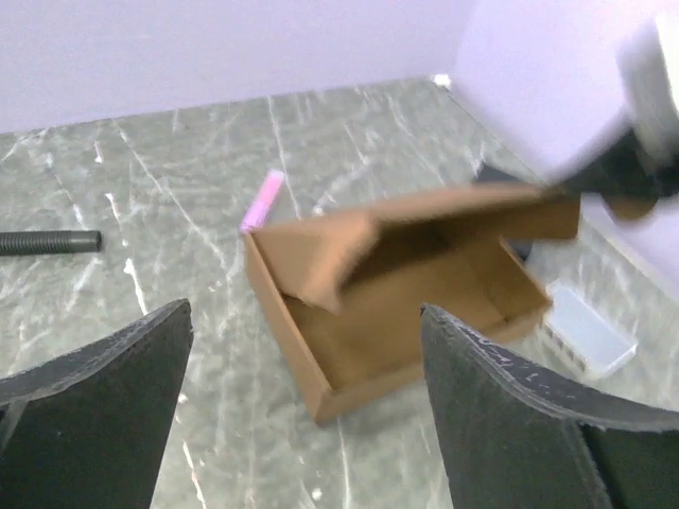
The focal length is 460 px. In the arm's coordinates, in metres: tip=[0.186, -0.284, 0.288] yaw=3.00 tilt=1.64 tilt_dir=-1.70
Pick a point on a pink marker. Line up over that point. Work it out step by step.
Pink marker: at (266, 204)
Spot straight below the gripper: below the image
Gap right in the image ≈ -0.028 m
Gap up in the image ≈ 0.346 m
Image right, in the arm's axes = (cos(yaw), sin(yaw)) = (cos(3.00), sin(3.00)) = (-0.990, 0.141)
Image up, in the arm's axes = (-sin(yaw), cos(yaw)) = (-0.141, -0.990)
Move = gap right × image right + gap up × image up = -0.028 × (-0.990, 0.141) + 0.346 × (-0.141, -0.990) = (-0.021, -0.346) m
Goal = tip + move = (0.186, -0.284) + (-0.021, -0.346) = (0.165, -0.630) m
Distance to move = √((-0.021)² + (-0.346)²) = 0.347 m
Already lined up (within 0.02 m)? 0.347 ≥ 0.02, so no
